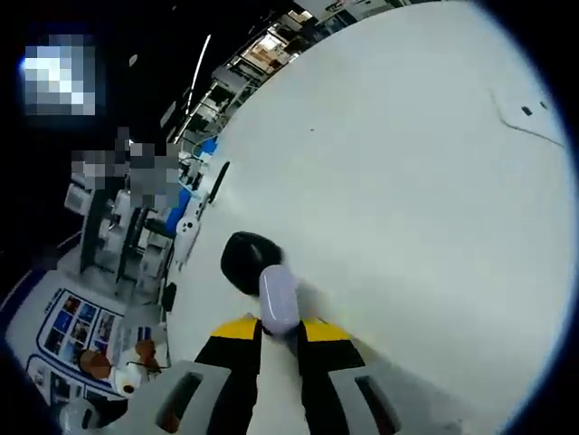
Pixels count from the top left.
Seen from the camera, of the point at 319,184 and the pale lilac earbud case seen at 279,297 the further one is the point at 319,184.
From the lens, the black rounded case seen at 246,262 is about 16.4 cm away.
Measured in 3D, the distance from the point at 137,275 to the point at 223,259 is 295.8 cm.
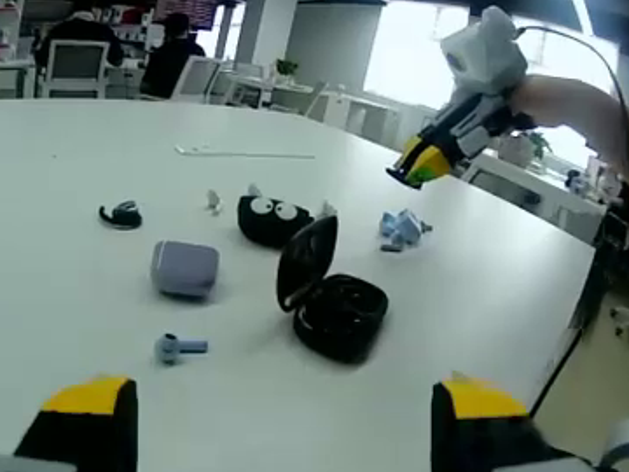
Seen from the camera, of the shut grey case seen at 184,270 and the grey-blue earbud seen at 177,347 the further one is the shut grey case.
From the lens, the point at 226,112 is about 105.1 cm away.
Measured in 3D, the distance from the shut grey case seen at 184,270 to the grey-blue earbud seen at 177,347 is 6.5 cm.
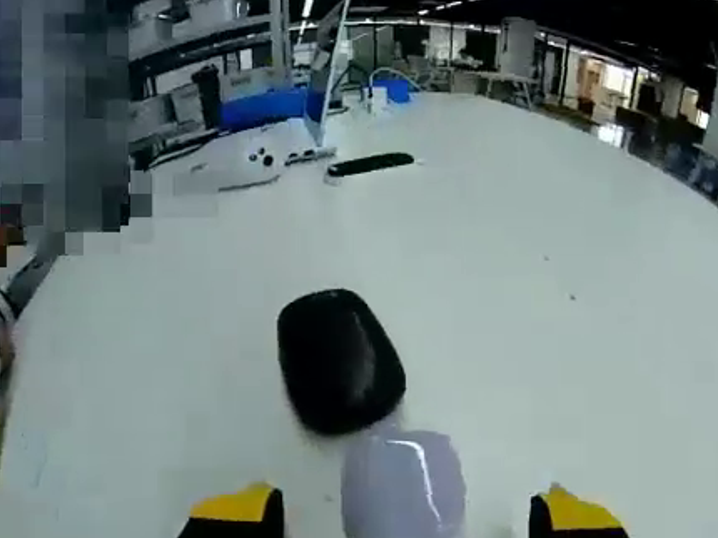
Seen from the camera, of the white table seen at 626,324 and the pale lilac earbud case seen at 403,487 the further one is the white table.
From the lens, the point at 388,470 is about 12.1 cm away.
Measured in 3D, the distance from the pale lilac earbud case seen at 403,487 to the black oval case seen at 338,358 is 6.8 cm.
